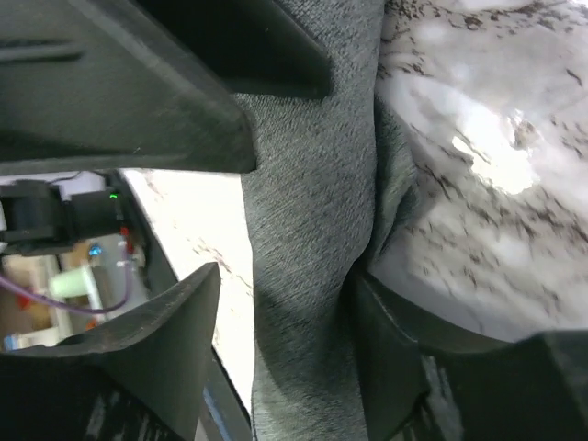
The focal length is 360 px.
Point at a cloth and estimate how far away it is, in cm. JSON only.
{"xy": [313, 213], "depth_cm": 11.2}
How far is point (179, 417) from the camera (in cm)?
10.2
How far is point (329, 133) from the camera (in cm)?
10.7
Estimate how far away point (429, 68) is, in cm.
10.9
